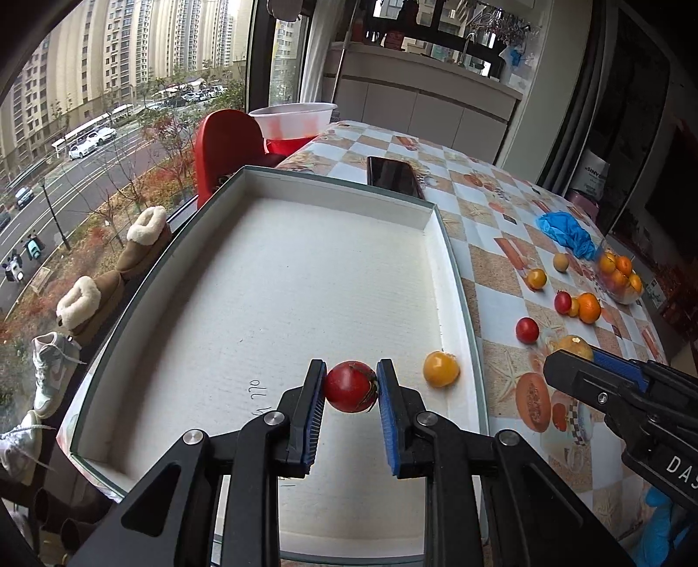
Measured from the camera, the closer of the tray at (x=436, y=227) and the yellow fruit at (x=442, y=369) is the yellow fruit.
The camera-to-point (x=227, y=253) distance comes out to 8in.
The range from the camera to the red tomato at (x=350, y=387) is 4in.
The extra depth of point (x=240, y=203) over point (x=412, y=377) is 3in.
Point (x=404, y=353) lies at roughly 7in from the camera.
